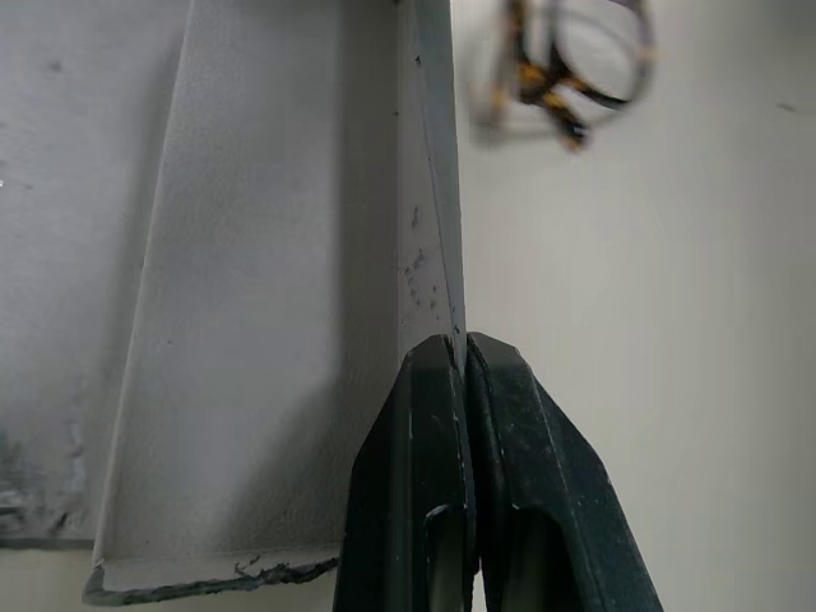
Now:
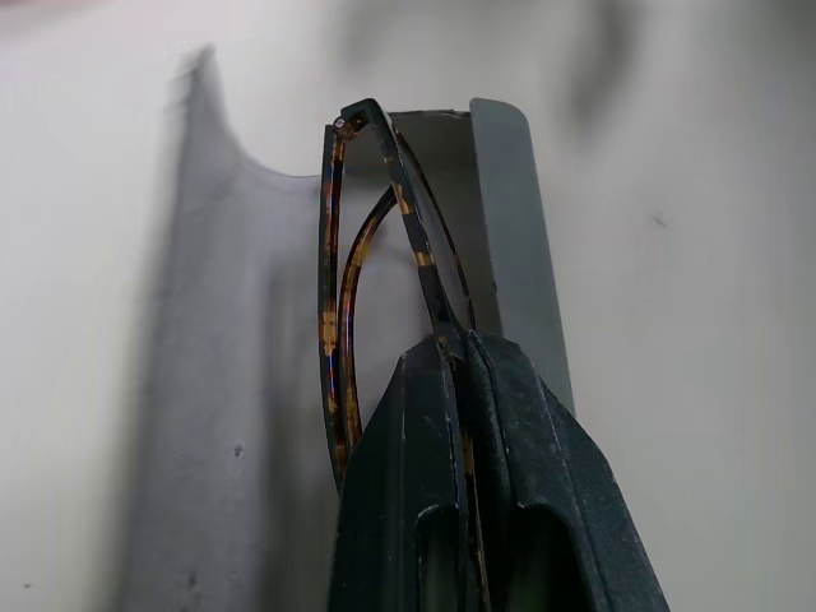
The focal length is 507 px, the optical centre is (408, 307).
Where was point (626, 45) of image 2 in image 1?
out of view
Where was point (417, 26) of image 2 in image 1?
out of view
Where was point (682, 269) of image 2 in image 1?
[615, 146]
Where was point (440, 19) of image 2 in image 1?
out of view
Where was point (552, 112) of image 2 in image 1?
out of view
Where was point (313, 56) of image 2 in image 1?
out of view
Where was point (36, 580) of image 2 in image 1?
out of view
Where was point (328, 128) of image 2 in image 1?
out of view
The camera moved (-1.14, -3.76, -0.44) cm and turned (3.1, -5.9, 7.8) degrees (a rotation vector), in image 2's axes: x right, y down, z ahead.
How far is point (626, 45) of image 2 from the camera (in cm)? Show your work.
In image 1: out of view, so can't triangulate
Estimated depth ≈ 18.0 cm
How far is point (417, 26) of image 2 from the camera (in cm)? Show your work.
In image 1: out of view, so can't triangulate
Estimated depth ≈ 19.0 cm
